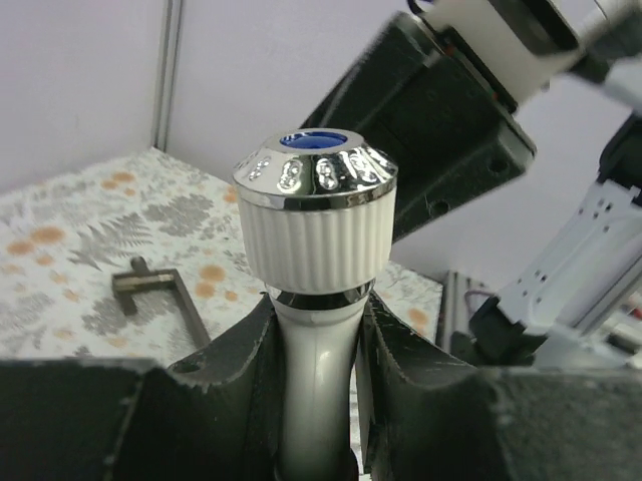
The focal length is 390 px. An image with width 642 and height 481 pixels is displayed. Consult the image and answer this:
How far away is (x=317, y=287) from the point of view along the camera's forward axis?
92mm

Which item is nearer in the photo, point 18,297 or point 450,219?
point 18,297

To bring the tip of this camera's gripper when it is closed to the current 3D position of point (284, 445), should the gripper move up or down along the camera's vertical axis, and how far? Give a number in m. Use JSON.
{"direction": "down", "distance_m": 0.037}

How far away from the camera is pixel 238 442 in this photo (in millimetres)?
71

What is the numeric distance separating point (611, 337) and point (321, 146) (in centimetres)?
98.0

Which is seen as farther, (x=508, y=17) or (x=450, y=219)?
(x=450, y=219)

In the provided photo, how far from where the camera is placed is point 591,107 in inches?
25.68

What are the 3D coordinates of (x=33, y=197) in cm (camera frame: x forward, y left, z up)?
(61.6, 46.5, 6.9)

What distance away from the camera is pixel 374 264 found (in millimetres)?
95

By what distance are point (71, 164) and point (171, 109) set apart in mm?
256

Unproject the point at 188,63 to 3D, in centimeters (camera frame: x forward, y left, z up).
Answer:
(82.1, 29.3, 37.5)

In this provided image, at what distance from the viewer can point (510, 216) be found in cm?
77.5

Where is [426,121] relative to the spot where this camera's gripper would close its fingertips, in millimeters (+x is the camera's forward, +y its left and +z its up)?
(27, -47, 73)

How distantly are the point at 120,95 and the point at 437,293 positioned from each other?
726mm

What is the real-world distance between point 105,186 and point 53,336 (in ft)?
1.125

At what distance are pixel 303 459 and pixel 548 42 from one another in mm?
170

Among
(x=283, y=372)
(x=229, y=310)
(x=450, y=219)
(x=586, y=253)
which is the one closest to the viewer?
(x=283, y=372)

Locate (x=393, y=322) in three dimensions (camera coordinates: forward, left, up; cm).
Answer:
(11.2, -1.9, -2.3)

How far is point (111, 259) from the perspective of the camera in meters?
0.566

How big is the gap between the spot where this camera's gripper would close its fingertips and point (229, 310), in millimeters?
439

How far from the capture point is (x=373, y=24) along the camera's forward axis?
2.269ft

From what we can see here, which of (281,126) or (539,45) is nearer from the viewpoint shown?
(539,45)

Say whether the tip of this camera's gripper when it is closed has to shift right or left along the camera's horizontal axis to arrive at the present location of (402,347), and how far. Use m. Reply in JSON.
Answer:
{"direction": "right", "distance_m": 0.020}

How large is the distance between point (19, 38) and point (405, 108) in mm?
629

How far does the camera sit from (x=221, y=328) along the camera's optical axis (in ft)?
1.735

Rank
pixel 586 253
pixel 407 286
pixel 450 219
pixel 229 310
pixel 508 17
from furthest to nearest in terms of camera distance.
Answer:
pixel 450 219 → pixel 407 286 → pixel 229 310 → pixel 586 253 → pixel 508 17

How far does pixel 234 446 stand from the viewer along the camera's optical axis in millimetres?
68
